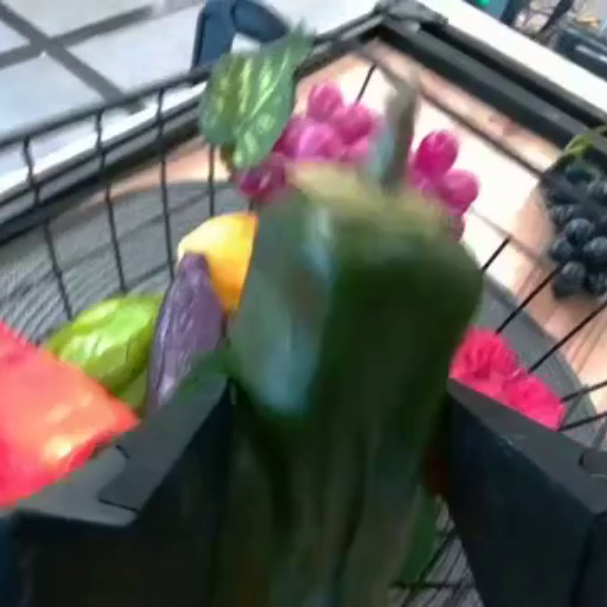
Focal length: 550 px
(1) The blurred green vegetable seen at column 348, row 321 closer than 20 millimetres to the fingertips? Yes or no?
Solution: No
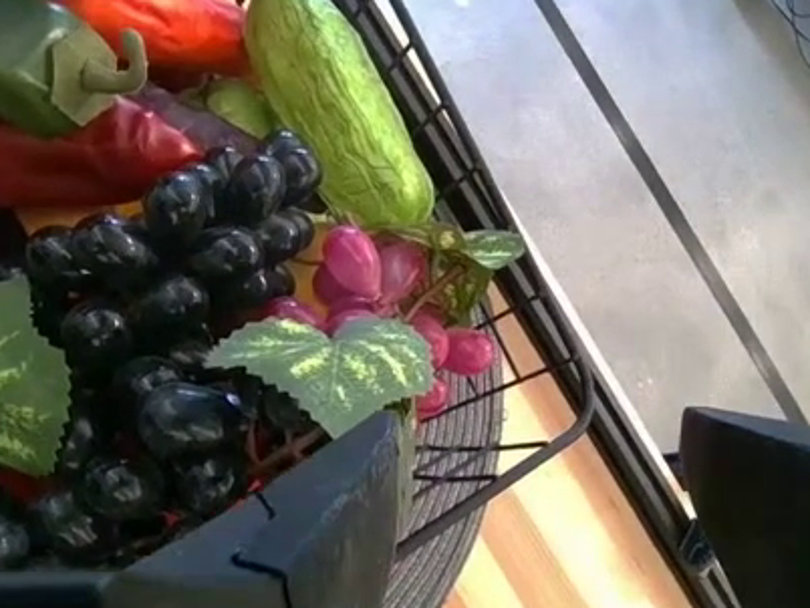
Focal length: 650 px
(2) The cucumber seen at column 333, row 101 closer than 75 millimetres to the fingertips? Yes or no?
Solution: No
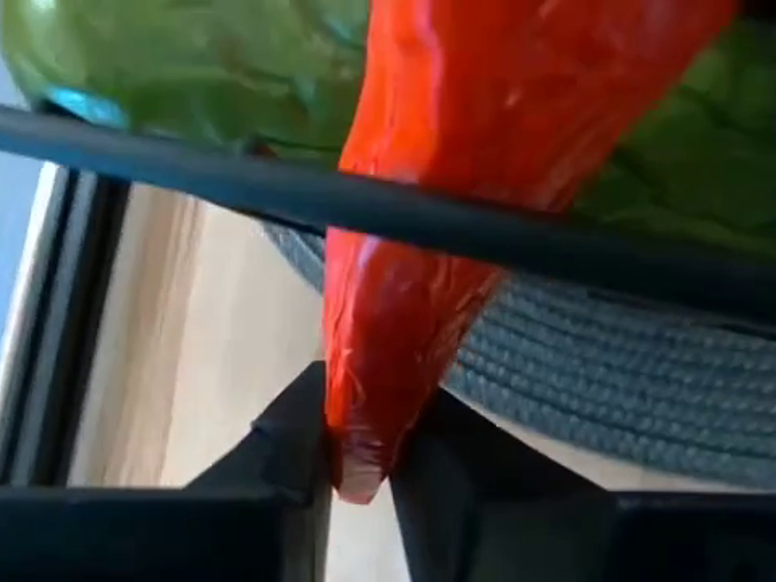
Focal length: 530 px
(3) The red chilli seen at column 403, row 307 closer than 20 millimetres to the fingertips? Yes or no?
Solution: No
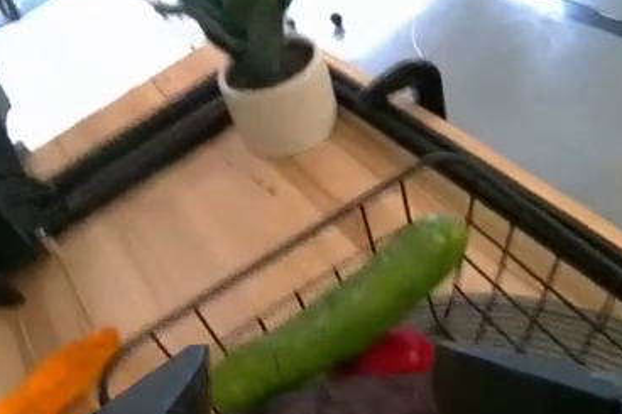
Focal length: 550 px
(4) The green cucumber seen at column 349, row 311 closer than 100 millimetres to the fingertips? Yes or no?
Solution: No
